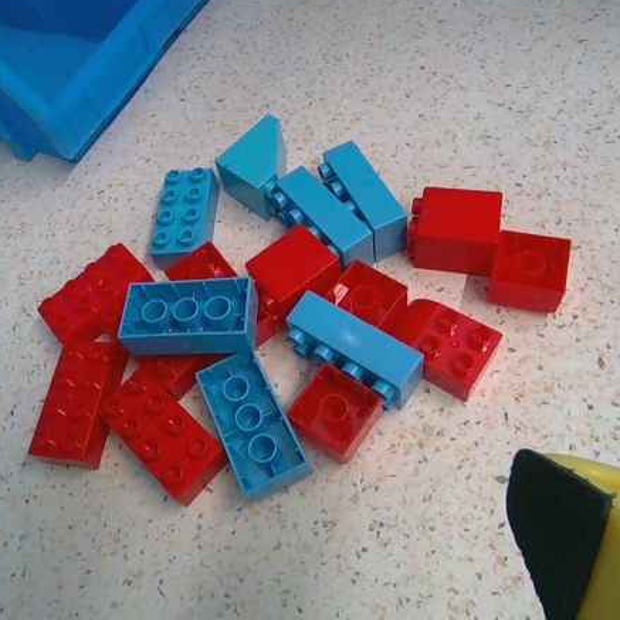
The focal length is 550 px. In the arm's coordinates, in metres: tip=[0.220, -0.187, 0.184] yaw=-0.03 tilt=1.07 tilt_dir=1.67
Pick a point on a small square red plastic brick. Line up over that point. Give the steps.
Small square red plastic brick: pixel (528, 280)
Going straight down, the gripper lands at: (339, 579)
Gap right in the image ≈ 0.101 m
Gap up in the image ≈ 0.121 m
Image right, in the arm's axes = (cos(yaw), sin(yaw)) = (cos(-0.03), sin(-0.03)) = (1.000, -0.030)
Image up, in the arm's axes = (-sin(yaw), cos(yaw)) = (0.030, 1.000)
Move = gap right × image right + gap up × image up = 0.101 × (1.000, -0.030) + 0.121 × (0.030, 1.000) = (0.105, 0.118) m
Goal = tip + move = (0.220, -0.187) + (0.105, 0.118) = (0.325, -0.069) m
Length of the move = √(0.105² + 0.118²) = 0.158 m
Lined up already (within 0.02 m)? 0.158 ≥ 0.02, so no
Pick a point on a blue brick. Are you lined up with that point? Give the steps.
Blue brick: pixel (267, 456)
Going straight down, the gripper lands at: (339, 579)
Gap right in the image ≈ -0.026 m
Gap up in the image ≈ 0.049 m
Image right, in the arm's axes = (cos(yaw), sin(yaw)) = (cos(-0.03), sin(-0.03)) = (1.000, -0.030)
Image up, in the arm's axes = (-sin(yaw), cos(yaw)) = (0.030, 1.000)
Move = gap right × image right + gap up × image up = -0.026 × (1.000, -0.030) + 0.049 × (0.030, 1.000) = (-0.025, 0.050) m
Goal = tip + move = (0.220, -0.187) + (-0.025, 0.050) = (0.195, -0.137) m
Length of the move = √((-0.025)² + 0.050²) = 0.056 m
Lined up (within 0.02 m)? 0.056 ≥ 0.02, so no
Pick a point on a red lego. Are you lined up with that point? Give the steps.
Red lego: pixel (169, 441)
Going straight down, the gripper lands at: (339, 579)
Gap right in the image ≈ -0.073 m
Gap up in the image ≈ 0.057 m
Image right, in the arm's axes = (cos(yaw), sin(yaw)) = (cos(-0.03), sin(-0.03)) = (1.000, -0.030)
Image up, in the arm's axes = (-sin(yaw), cos(yaw)) = (0.030, 1.000)
Move = gap right × image right + gap up × image up = -0.073 × (1.000, -0.030) + 0.057 × (0.030, 1.000) = (-0.071, 0.059) m
Goal = tip + move = (0.220, -0.187) + (-0.071, 0.059) = (0.149, -0.128) m
Length of the move = √((-0.071)² + 0.059²) = 0.092 m
Lined up (within 0.02 m)? 0.092 ≥ 0.02, so no
